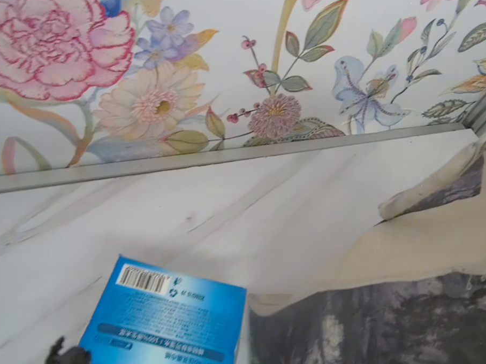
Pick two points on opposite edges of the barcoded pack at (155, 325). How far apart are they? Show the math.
Real size ≈ 12.9 cm
Edge pixels: (96, 310), (237, 347)
Apparent size = √((237 - 96)² + (347 - 310)²) = 146 px
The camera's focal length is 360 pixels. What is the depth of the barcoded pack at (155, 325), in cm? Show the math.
Depth = focal length · real size / apparent size = 360 · 12.9 / 146 = 31.8 cm
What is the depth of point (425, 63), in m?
0.610
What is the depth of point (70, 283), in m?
0.388
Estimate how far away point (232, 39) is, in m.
0.444
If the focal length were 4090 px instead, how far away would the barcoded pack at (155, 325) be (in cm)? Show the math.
Depth = focal length · real size / apparent size = 4090 · 12.9 / 146 = 361.4 cm
